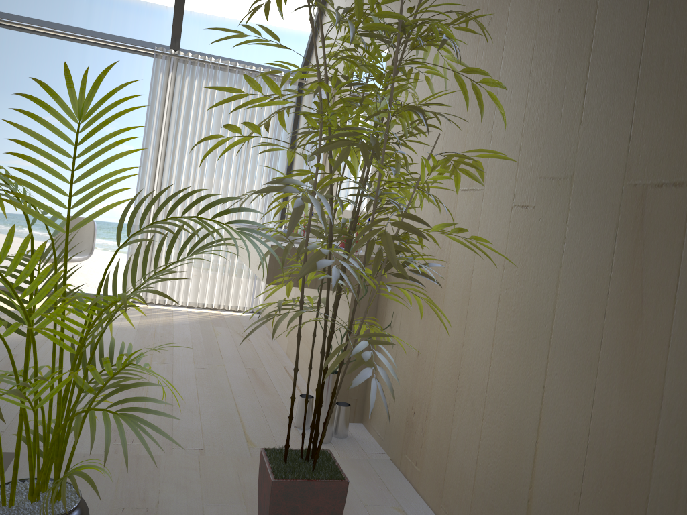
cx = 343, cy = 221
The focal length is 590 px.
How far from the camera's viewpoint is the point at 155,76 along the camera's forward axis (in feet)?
15.7

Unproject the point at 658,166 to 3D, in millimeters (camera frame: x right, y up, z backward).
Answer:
(663, 116, -1249)

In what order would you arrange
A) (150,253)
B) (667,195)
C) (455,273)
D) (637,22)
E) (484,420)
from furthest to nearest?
(150,253) > (455,273) > (484,420) > (637,22) > (667,195)

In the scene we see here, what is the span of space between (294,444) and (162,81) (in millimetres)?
3441

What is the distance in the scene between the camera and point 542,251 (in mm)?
1598

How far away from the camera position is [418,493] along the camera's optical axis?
83.2 inches

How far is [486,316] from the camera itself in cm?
183

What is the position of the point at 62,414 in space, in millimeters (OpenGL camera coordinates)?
(-667, -457, -1410)

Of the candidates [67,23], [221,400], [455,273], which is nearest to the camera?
[455,273]

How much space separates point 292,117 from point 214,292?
163cm

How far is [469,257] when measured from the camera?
198 centimetres

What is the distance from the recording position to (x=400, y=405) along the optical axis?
2.36 m

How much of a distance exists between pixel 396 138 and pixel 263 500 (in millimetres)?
992

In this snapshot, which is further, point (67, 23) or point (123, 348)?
point (67, 23)

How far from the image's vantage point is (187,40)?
1475 centimetres

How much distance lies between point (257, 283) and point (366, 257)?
3.81 m

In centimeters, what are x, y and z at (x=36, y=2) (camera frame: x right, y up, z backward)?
(-702, 502, -1358)

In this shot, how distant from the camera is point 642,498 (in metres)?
1.18

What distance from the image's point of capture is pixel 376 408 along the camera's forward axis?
260cm

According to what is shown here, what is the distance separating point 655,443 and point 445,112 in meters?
1.45

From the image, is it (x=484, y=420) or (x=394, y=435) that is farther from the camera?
(x=394, y=435)

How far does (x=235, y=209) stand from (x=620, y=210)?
2.94 feet
